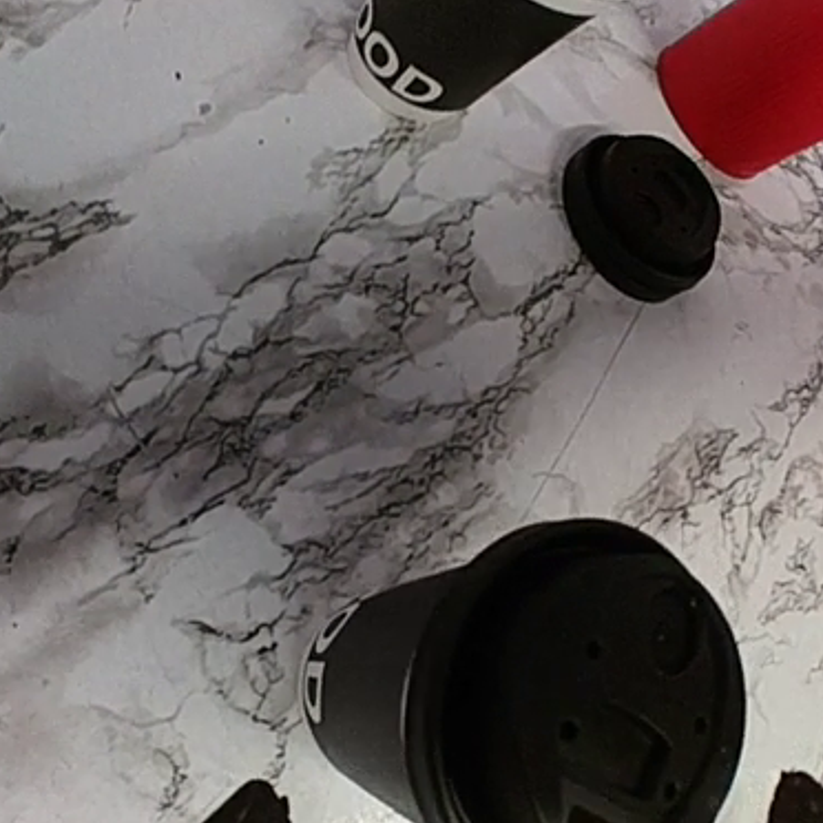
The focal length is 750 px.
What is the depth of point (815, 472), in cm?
43.0
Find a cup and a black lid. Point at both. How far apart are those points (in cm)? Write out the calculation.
Cup: at (808, 56), depth ≈ 35.8 cm
Black lid: at (642, 206), depth ≈ 34.2 cm
Offset across the image ≈ 14.3 cm
Depth offset = 35.8 − 34.2 = 1.6 cm
Distance = √(offset across the image² + depth offset²) = √(14.3² + 1.6²) = 14.4 cm
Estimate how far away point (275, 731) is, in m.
0.21
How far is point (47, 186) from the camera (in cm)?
20.4
